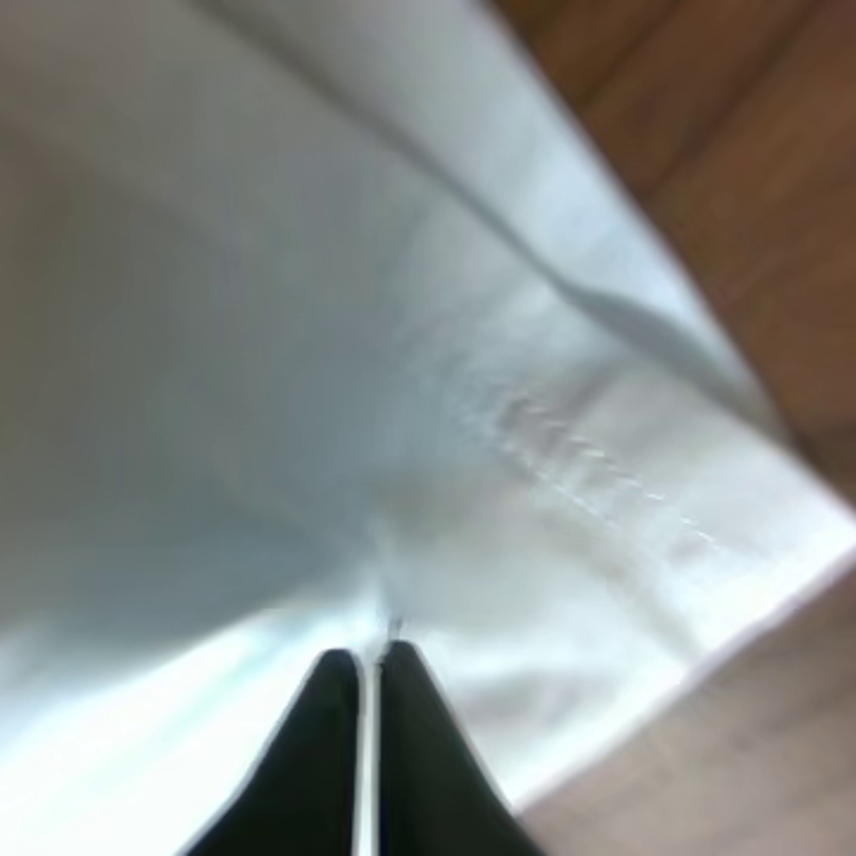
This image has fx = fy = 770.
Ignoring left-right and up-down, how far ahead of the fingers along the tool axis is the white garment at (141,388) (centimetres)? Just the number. 1.9
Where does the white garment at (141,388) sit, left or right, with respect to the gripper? left
